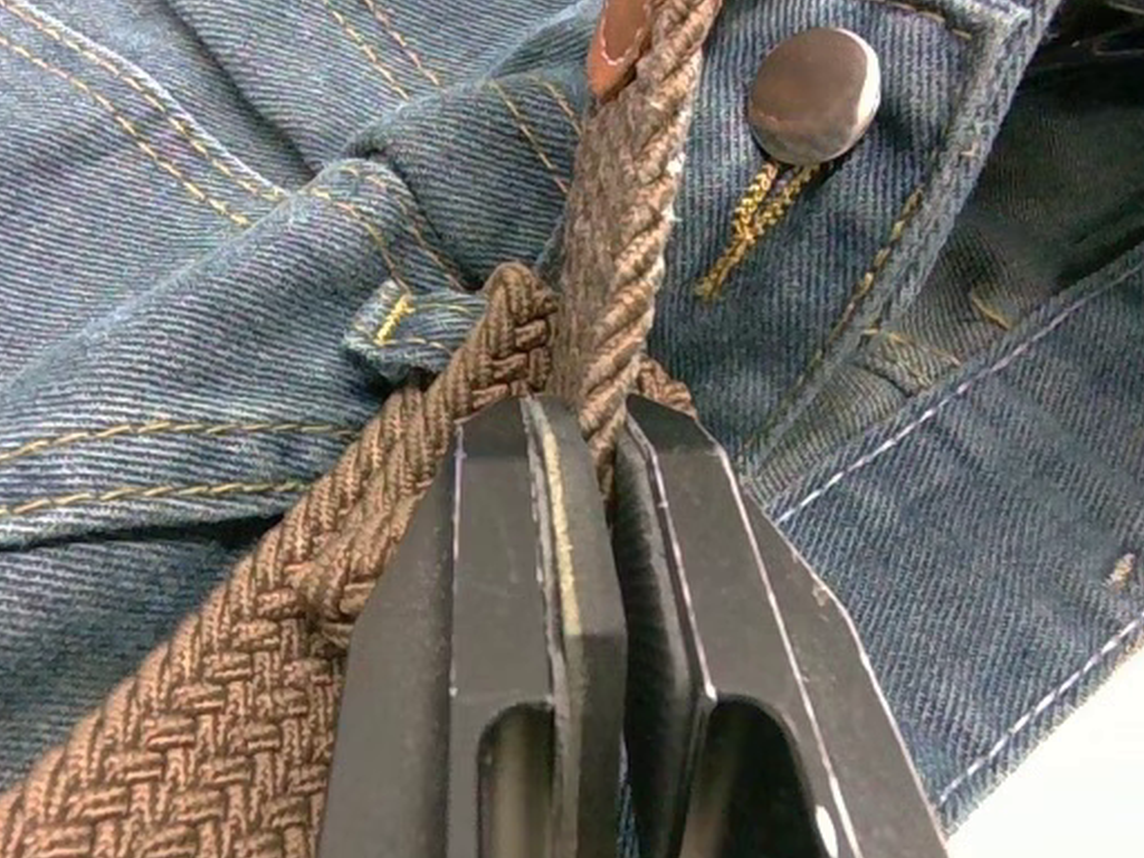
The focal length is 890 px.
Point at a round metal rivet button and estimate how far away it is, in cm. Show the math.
Location: (814, 103)
Edge pixels: (814, 30), (814, 164)
Apparent span = 164 - 30 = 134 px
Real span ≈ 1.5 cm
Distance from the camera = focal length · real span / apparent span = 890 · 1.5 / 134 = 10.0 cm
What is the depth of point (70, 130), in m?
0.131
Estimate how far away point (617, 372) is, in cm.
8.0
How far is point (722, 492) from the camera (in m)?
0.072
